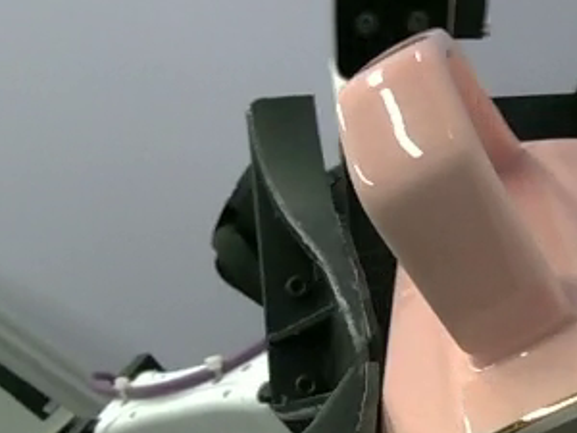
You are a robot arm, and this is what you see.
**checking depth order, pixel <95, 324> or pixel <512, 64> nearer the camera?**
pixel <512, 64>

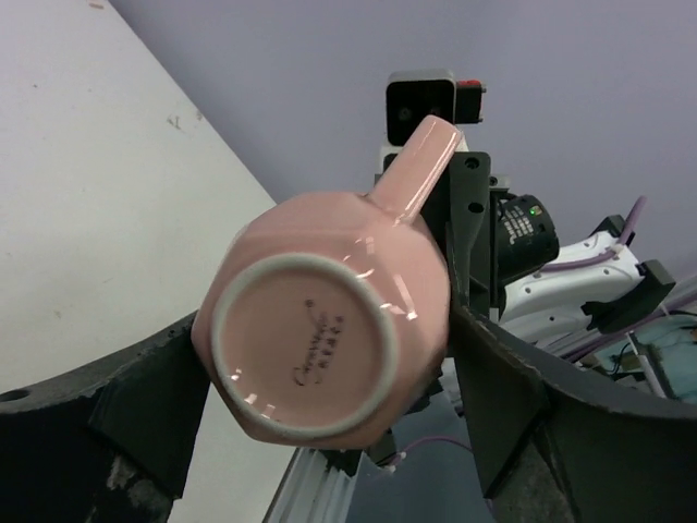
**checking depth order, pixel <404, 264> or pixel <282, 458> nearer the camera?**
pixel <404, 264>

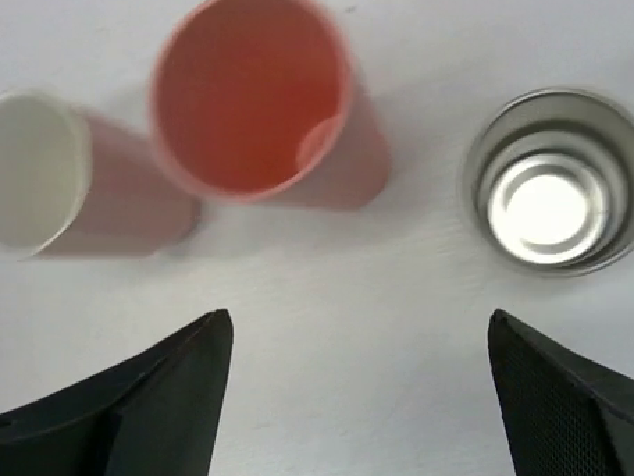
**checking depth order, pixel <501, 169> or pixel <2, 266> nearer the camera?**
pixel <501, 169>

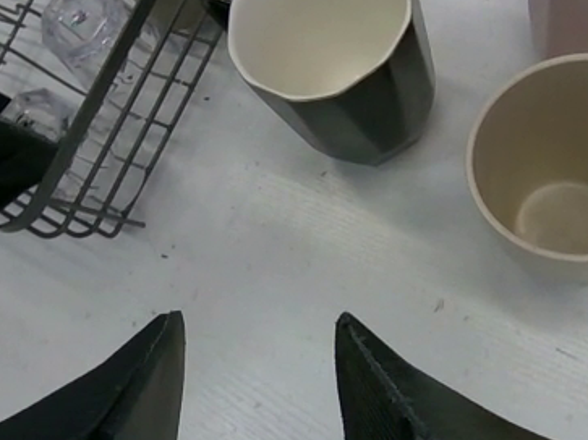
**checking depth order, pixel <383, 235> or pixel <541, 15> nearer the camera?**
pixel <541, 15>

